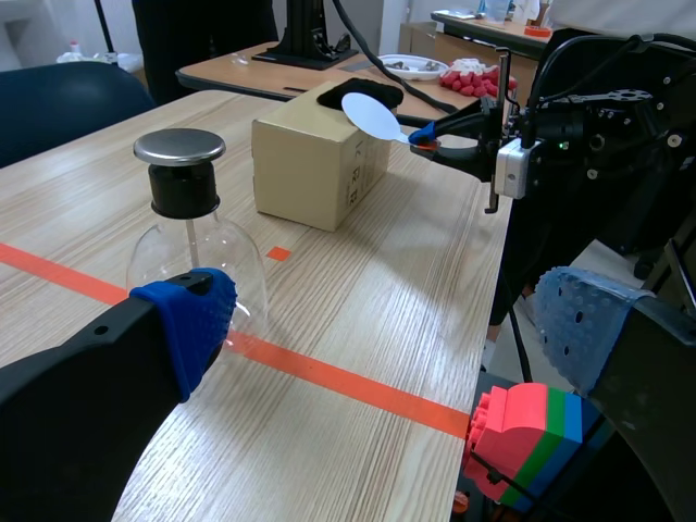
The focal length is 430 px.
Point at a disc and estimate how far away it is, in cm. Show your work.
Pixel: (372, 115)
Edge pixels: (342, 97), (408, 141)
Size in the image = √((408 - 342)² + (141 - 97)²) = 79 px
Real size ≈ 8.4 cm
Depth = focal length · real size / size in the image = 430 · 8.4 / 79 = 45.7 cm
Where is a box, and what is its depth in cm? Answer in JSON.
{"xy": [317, 158], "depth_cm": 41.3}
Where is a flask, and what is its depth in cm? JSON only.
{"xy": [197, 256], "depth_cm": 26.5}
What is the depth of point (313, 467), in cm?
25.6
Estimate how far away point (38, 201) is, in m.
0.47
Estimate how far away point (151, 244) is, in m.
0.27
